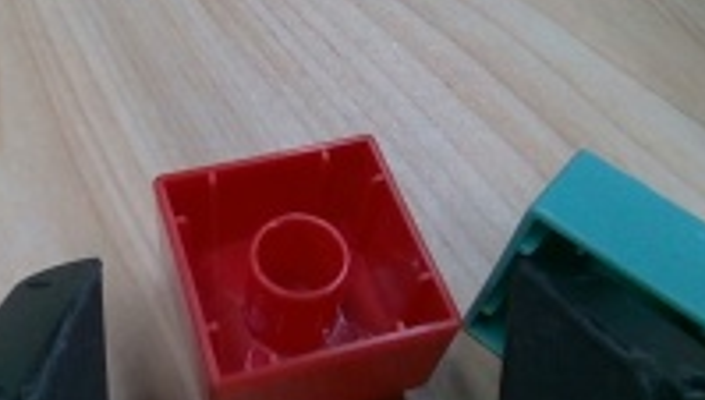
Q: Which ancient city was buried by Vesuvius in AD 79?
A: Pompeii
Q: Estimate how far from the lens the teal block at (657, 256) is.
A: Looks like 3.4 inches.
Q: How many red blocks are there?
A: Just one
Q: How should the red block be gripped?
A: By its opposite outer sides
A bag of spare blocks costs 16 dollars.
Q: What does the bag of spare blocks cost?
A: 16 dollars
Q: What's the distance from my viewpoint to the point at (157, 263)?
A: The camera is 4.7 inches from the point at (157, 263).
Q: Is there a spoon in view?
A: No, there is no spoon in view.
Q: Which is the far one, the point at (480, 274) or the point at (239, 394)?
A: It's the point at (480, 274).
